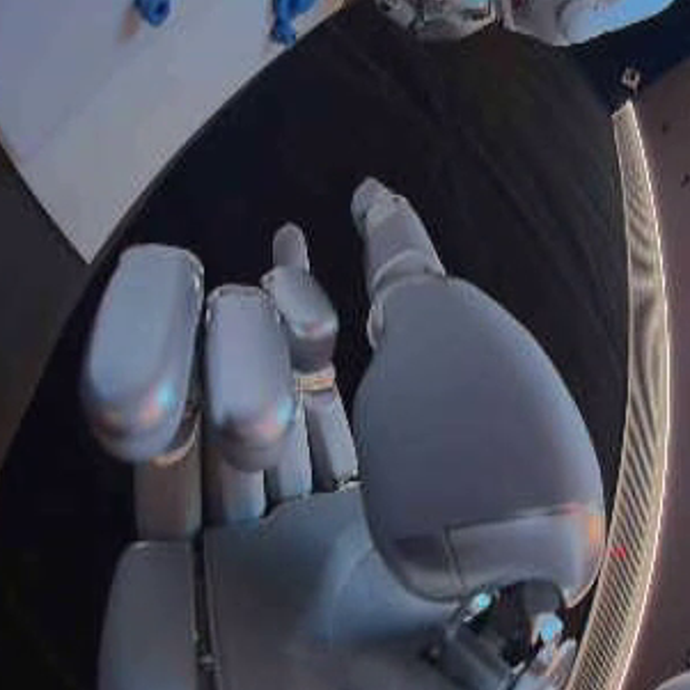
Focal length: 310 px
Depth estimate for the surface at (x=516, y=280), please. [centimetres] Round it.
83cm.

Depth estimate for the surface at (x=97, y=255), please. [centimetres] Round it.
19cm.

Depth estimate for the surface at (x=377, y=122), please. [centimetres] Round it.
72cm.

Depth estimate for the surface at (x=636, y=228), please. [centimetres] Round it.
131cm.

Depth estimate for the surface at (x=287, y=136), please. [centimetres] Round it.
61cm.

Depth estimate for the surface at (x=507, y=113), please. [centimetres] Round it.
99cm.

